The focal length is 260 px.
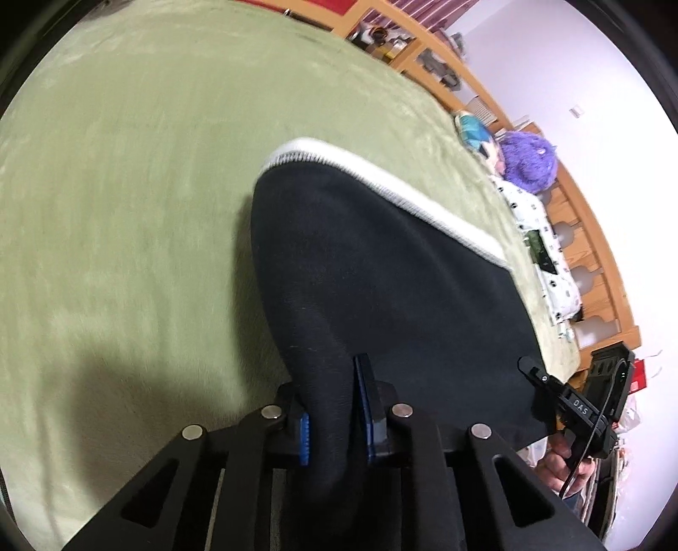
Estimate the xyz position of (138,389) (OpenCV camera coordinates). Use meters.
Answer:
(-0.099, 0.047, 0.097)

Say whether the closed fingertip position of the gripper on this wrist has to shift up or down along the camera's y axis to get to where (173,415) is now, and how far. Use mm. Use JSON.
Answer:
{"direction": "down", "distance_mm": 25}

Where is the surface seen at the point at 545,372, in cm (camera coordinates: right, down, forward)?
(23.5, 8.6, 21.3)

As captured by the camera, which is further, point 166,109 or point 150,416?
point 166,109

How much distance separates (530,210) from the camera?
2.833 feet

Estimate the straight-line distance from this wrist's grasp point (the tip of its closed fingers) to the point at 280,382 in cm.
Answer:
3.7

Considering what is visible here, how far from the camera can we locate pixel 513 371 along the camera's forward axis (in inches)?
8.60

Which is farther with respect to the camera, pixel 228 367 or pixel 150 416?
pixel 228 367

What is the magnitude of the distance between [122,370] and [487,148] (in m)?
1.240

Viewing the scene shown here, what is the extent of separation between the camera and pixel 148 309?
11.5 cm

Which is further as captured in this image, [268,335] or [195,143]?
[195,143]

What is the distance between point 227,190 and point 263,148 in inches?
2.81

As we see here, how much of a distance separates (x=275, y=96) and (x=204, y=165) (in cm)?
18.3

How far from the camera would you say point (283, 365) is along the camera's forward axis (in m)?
0.149

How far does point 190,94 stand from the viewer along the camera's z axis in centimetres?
18.6

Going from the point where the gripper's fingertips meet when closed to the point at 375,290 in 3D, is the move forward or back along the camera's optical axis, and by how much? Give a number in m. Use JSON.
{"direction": "forward", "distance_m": 0.026}

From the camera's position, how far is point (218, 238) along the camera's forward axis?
6.12 inches

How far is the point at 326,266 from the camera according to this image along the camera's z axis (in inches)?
5.37

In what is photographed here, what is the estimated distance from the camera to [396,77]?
0.674 metres

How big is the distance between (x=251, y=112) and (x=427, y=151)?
40.3cm

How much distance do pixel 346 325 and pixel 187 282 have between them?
0.095 meters

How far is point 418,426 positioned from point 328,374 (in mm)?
41

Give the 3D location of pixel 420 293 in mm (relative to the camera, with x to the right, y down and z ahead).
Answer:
(60, -1, 179)

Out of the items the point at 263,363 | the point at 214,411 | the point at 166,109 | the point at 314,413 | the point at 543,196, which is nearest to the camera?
the point at 314,413

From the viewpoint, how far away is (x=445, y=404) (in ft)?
0.544

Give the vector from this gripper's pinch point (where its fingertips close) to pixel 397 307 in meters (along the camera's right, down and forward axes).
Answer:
(0.040, -0.027, 0.034)

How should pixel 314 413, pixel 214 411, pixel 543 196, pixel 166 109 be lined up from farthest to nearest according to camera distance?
pixel 543 196 > pixel 166 109 > pixel 214 411 > pixel 314 413
